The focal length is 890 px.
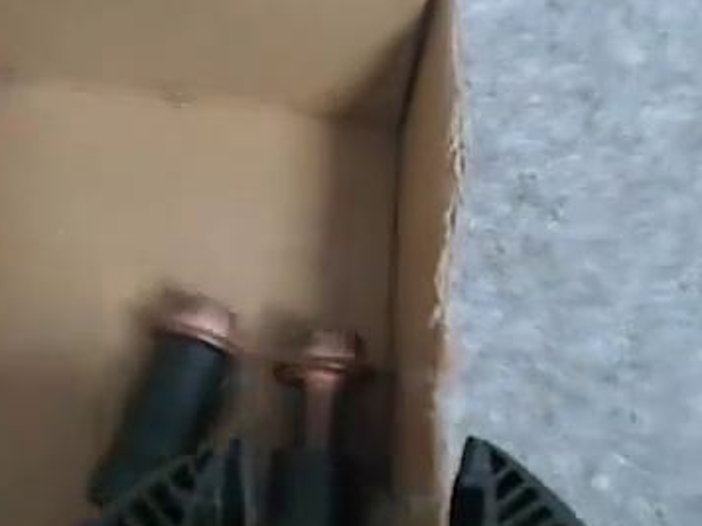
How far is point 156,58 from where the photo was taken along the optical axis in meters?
0.207

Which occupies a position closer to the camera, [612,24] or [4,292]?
[4,292]

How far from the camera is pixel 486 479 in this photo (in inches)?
4.69

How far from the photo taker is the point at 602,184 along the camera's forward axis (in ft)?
0.723

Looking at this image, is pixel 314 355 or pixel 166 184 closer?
pixel 314 355

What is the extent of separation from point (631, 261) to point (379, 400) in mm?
72

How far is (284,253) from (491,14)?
0.296ft

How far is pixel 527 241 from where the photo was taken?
21.2 centimetres

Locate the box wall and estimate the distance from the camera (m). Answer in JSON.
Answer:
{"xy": [421, 219], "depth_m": 0.179}

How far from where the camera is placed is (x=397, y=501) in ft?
0.537

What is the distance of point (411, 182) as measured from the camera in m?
0.196

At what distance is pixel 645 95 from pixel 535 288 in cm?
6.4

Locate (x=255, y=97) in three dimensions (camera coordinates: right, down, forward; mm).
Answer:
(-23, -40, 218)

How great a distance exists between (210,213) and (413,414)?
0.076 m

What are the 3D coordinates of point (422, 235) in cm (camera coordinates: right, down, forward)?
(1.4, -0.5, 17.4)

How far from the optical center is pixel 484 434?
0.190m

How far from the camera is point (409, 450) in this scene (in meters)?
0.160

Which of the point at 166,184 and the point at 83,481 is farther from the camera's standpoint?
the point at 166,184
